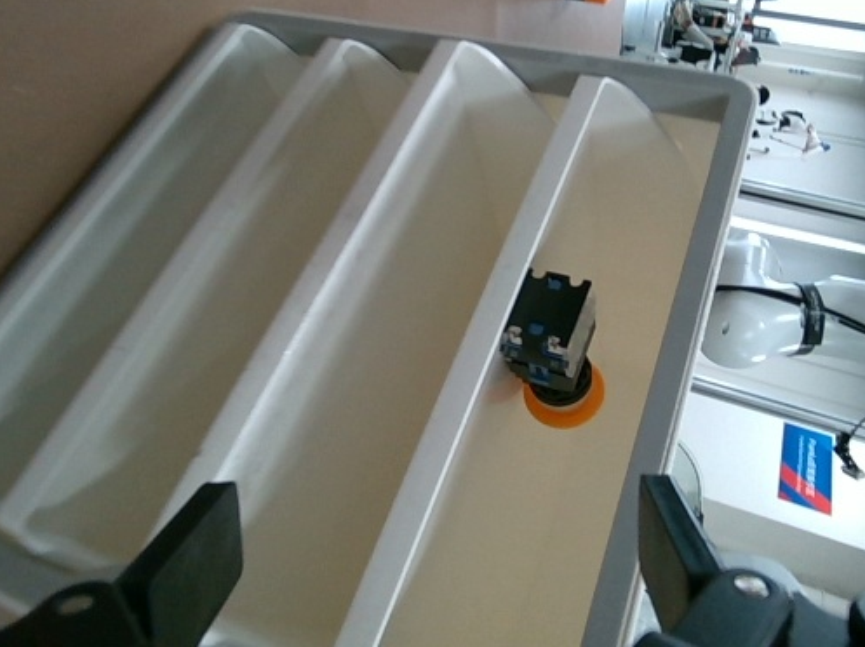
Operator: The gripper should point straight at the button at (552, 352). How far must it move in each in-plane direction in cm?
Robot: Right: 3.5 centimetres, up: 1.2 centimetres.
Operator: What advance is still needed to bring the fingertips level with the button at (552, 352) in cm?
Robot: 8.7 centimetres.
